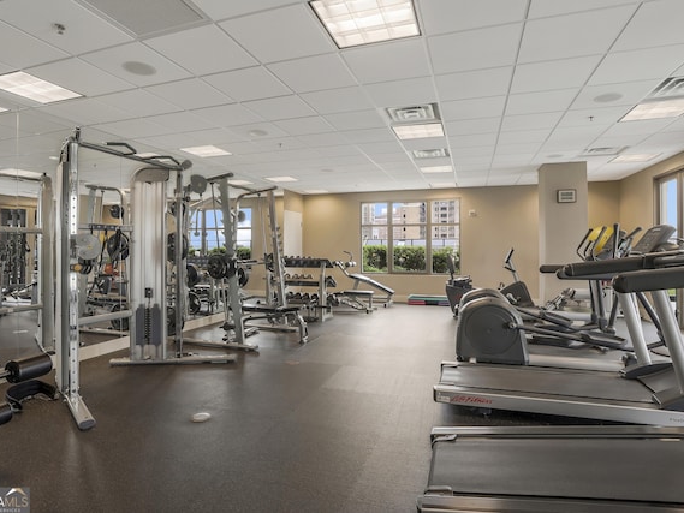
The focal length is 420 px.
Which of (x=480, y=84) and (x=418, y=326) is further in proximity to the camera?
(x=418, y=326)

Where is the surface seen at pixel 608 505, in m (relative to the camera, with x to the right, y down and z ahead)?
(0.94, 0.88, 1.48)

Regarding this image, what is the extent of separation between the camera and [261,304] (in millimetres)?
5856

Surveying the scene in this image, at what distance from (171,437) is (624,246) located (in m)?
5.46

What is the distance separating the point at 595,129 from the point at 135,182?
5498 mm

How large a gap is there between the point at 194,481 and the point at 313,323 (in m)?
4.71

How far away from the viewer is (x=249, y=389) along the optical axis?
138 inches

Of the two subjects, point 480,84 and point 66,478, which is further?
point 480,84

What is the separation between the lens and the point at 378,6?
8.80ft

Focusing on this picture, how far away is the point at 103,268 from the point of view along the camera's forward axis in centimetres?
490

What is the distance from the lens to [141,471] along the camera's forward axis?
2.17 m

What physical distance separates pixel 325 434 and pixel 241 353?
239 centimetres

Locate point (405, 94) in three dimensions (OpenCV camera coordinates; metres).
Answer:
(0.63, -1.60, 4.11)

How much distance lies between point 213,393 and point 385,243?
7.96 m

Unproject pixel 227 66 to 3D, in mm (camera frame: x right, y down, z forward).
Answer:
(-951, -1582, 3449)

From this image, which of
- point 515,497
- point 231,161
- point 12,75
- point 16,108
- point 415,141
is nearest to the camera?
point 515,497

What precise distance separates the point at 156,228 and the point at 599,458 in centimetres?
404

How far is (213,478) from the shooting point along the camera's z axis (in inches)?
83.0

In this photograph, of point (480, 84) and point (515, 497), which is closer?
point (515, 497)

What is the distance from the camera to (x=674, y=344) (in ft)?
6.73

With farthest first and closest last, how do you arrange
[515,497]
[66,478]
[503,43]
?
1. [503,43]
2. [66,478]
3. [515,497]

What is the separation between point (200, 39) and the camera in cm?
299

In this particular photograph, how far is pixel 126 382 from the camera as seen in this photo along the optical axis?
12.1 feet
